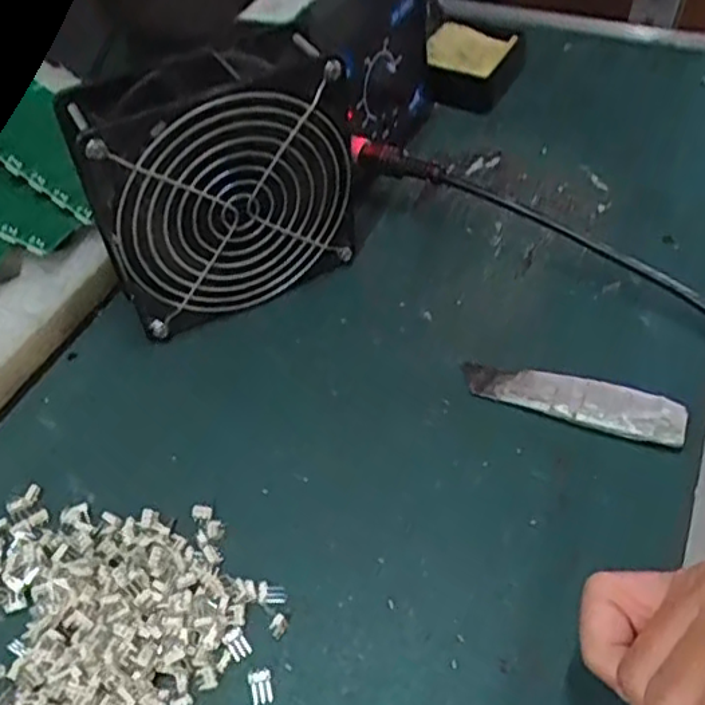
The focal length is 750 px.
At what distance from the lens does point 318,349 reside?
368 mm

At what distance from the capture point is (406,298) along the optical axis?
38.7cm

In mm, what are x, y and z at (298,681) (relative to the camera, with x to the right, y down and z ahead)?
(-19, 117, 269)

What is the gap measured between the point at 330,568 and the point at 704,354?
20.4 centimetres

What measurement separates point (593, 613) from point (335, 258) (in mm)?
228

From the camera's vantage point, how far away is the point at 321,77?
0.32 m

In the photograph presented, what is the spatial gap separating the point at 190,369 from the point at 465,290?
14.5 centimetres

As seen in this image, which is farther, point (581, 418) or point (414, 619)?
point (581, 418)

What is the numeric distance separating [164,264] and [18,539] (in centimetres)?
13.1

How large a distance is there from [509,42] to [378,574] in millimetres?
383

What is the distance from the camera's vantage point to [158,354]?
37.2 centimetres

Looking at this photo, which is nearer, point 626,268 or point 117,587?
point 117,587

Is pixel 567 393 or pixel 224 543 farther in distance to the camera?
pixel 567 393

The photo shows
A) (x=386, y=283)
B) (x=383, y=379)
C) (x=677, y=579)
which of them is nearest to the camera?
(x=677, y=579)

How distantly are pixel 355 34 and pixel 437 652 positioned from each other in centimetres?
30.6

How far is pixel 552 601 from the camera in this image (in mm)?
287

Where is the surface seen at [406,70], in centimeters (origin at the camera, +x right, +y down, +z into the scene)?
(3.2, -16.6, 44.4)

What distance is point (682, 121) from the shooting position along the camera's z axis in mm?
512

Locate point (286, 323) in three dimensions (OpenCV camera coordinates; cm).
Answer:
(-3.4, -1.5, 38.2)

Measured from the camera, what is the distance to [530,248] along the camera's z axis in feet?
1.34

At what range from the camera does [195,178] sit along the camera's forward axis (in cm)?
32.4

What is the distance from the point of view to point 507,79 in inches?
19.78

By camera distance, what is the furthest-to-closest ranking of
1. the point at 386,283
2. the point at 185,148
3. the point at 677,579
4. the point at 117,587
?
1. the point at 386,283
2. the point at 185,148
3. the point at 117,587
4. the point at 677,579
